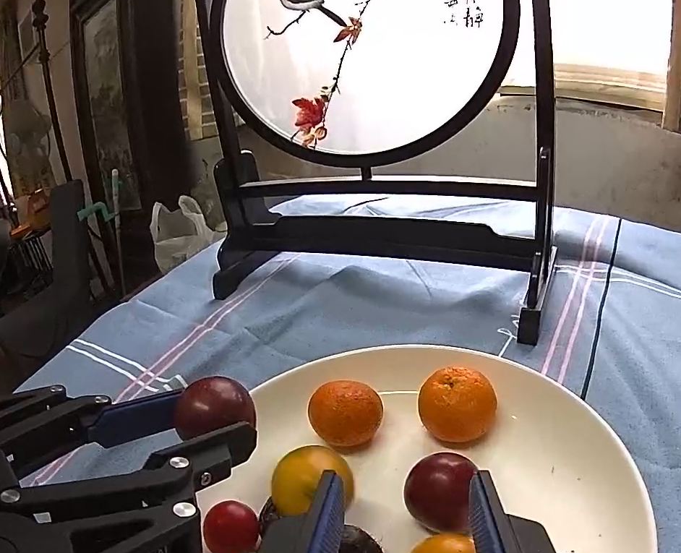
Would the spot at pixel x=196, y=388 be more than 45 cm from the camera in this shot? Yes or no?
no
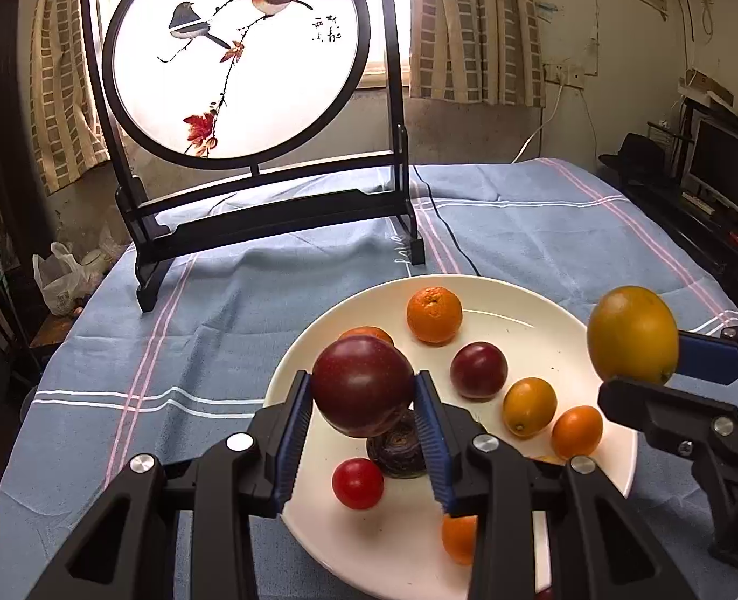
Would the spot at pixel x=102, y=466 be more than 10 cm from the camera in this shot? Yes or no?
yes
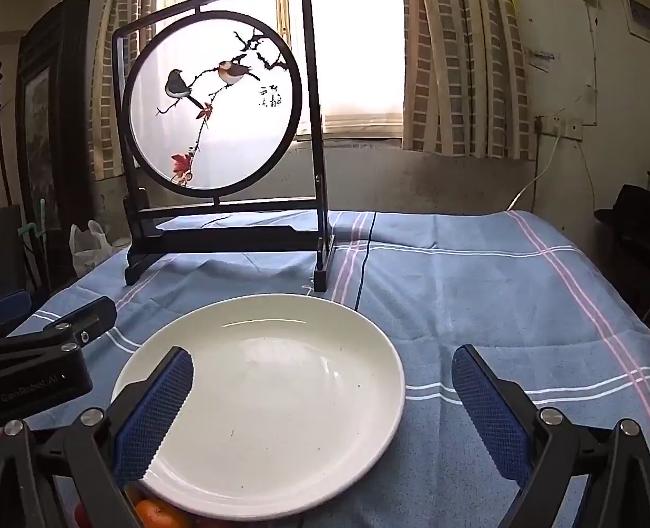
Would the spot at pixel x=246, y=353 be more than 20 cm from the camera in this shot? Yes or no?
yes
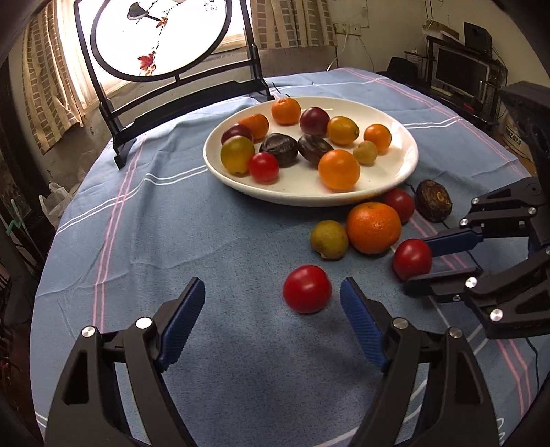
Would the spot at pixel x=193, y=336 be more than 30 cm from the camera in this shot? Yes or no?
no
